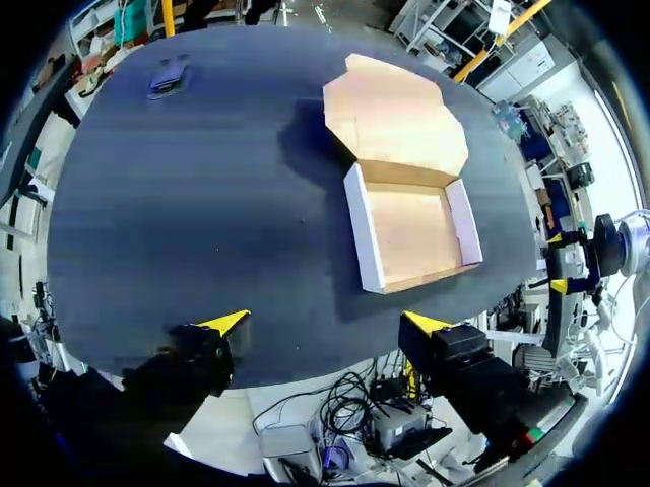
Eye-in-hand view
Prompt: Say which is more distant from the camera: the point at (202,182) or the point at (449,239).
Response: The point at (449,239)

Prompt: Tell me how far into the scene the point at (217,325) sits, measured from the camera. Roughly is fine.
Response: About 0.09 metres

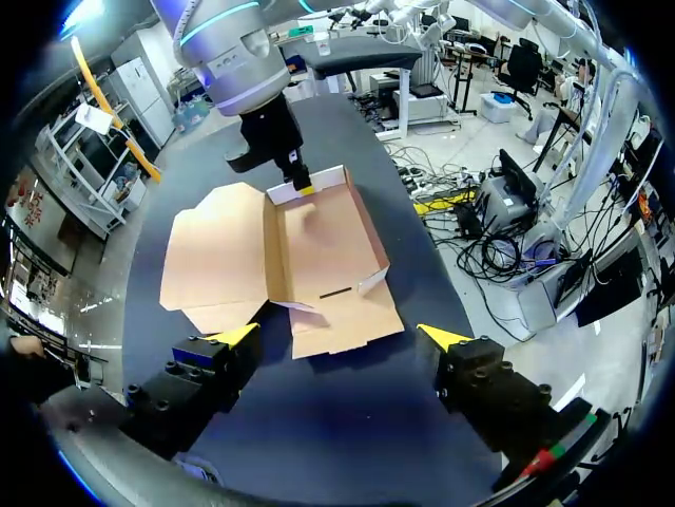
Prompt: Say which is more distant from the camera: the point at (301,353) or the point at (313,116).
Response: The point at (313,116)

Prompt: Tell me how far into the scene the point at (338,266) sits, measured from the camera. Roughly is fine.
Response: About 0.31 metres

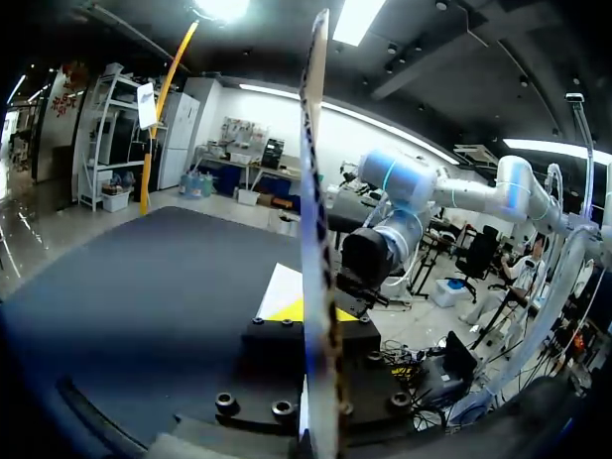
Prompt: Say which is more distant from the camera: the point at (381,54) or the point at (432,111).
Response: The point at (432,111)

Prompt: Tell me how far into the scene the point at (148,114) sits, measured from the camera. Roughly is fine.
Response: About 0.68 metres

